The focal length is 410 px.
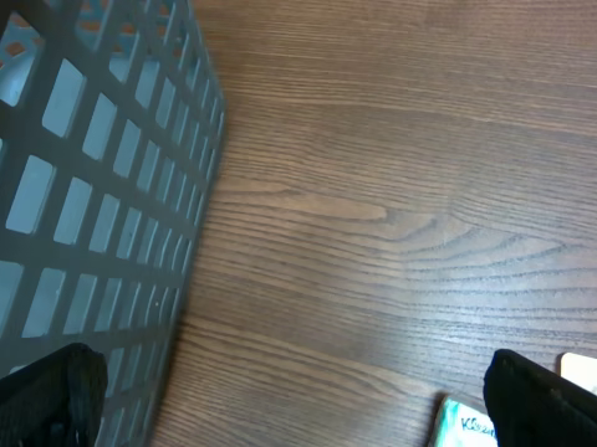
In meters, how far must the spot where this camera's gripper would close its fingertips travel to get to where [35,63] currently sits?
0.128

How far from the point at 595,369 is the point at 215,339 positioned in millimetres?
272

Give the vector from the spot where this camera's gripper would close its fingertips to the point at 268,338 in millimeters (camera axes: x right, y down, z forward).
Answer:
(-21, 57, 224)

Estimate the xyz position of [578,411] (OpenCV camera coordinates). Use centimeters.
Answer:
(4.6, 3.1, 6.7)

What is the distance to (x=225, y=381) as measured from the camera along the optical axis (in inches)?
12.43

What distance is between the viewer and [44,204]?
149 millimetres

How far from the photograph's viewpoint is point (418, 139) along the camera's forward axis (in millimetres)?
339

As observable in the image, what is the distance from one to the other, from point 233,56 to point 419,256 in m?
0.252

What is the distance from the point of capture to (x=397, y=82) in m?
0.353

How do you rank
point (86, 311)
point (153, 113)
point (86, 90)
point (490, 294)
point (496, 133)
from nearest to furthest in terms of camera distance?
point (86, 90) → point (86, 311) → point (153, 113) → point (490, 294) → point (496, 133)

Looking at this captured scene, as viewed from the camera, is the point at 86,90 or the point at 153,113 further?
the point at 153,113

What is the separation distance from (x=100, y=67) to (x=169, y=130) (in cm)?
7.8

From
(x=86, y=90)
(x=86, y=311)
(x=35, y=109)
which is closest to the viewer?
(x=35, y=109)

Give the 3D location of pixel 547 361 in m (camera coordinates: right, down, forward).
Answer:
(0.176, 0.098, 0.287)

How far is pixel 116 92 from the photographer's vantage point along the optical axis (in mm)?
182

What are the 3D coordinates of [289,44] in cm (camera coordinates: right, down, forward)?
(-0.9, -16.8, 37.8)

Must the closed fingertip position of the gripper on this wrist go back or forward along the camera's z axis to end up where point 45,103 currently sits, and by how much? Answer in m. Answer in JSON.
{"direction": "forward", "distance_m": 0.044}

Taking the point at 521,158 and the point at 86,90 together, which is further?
the point at 521,158

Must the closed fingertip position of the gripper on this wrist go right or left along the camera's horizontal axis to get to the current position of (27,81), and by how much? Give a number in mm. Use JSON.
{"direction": "left", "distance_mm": 87}

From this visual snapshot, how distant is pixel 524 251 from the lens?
1.004ft

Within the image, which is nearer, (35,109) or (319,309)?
(35,109)

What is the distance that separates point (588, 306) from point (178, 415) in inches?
12.51

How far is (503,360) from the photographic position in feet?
0.295

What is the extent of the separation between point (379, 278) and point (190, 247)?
0.151 m

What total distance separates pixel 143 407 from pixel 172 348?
2.22 inches

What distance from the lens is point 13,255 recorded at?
0.453 feet

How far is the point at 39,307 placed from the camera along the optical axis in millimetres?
156
